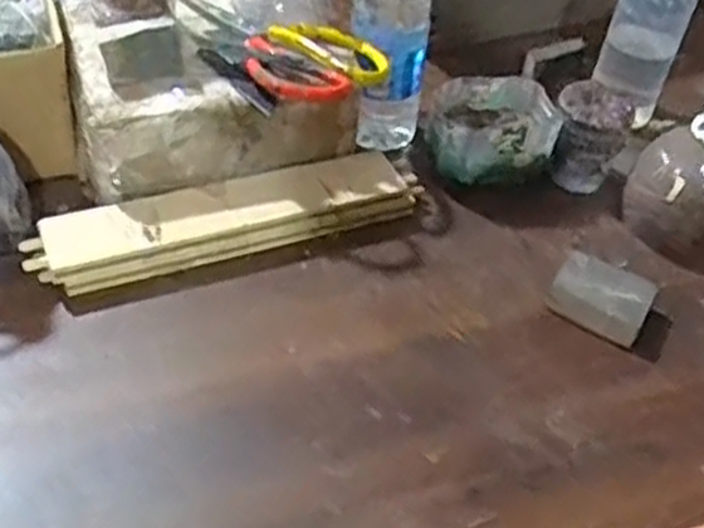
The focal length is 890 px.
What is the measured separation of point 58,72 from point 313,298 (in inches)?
10.42

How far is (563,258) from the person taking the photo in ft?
2.281

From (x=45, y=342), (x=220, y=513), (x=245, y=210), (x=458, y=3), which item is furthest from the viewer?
(x=458, y=3)

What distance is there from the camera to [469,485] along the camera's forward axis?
560mm

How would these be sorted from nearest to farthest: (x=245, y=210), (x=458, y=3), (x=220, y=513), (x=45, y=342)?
(x=220, y=513) → (x=45, y=342) → (x=245, y=210) → (x=458, y=3)

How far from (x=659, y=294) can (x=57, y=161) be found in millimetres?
482

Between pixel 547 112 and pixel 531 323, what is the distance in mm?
200

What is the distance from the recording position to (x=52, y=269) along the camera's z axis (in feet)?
2.028

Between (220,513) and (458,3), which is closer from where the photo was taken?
(220,513)

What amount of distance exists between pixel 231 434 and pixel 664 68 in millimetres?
531

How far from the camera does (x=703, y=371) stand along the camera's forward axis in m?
0.654

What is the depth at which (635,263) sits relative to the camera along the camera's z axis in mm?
715

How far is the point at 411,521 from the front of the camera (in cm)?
53.7

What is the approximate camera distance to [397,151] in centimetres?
82.1

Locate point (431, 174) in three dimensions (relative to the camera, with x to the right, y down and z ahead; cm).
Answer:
(6.9, -7.8, 77.4)

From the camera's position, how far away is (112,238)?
0.641 metres

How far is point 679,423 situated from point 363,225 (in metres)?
0.271

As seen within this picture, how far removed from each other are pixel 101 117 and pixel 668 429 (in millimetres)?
453

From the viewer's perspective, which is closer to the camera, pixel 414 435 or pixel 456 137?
pixel 414 435

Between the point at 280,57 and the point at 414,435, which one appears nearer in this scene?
the point at 414,435

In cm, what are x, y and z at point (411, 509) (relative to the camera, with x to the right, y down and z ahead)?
(3.6, 15.0, 54.3)

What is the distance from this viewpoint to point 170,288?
2.146ft

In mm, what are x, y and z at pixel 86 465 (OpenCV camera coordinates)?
(-167, 127, 548)
